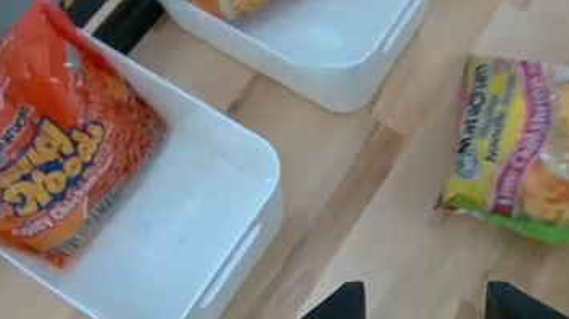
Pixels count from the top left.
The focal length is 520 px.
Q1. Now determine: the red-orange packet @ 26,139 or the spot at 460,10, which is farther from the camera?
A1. I think the spot at 460,10.

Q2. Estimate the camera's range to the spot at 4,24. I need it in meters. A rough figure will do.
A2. Approximately 1.54 m.

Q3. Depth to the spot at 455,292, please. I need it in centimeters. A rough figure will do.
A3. Somewhere near 34 cm.

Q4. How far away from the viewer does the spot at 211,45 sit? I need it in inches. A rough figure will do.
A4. 17 in.

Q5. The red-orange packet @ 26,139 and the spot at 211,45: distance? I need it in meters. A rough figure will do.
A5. I get 0.16 m.

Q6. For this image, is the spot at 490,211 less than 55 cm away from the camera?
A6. Yes.

